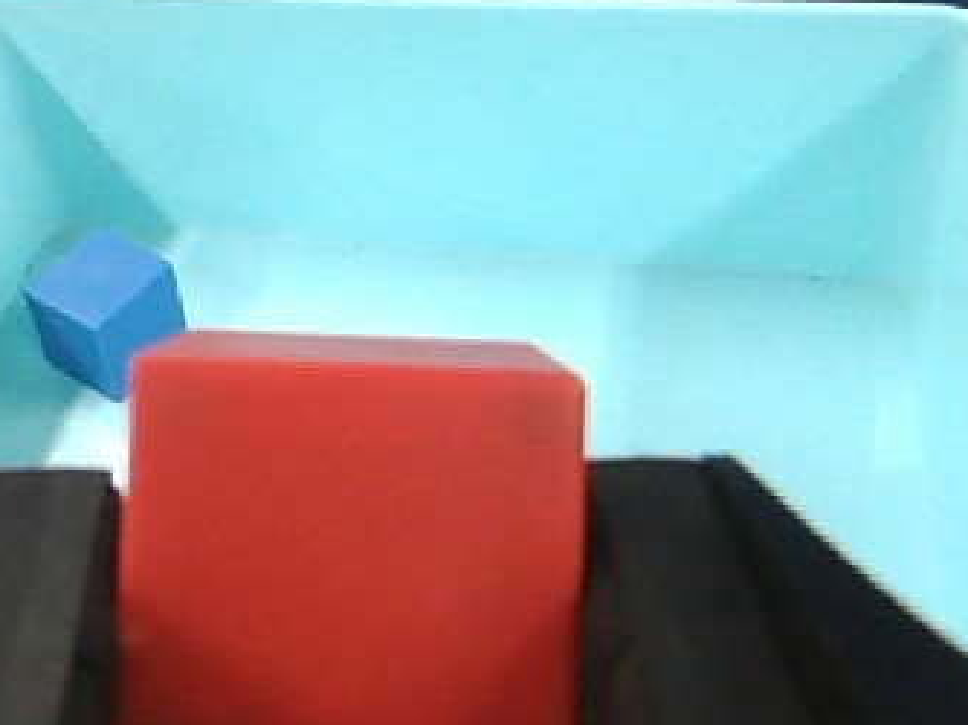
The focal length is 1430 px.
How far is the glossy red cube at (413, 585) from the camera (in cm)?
10.3
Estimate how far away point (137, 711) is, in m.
0.10
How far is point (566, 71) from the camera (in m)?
0.42
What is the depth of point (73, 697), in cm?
8.6
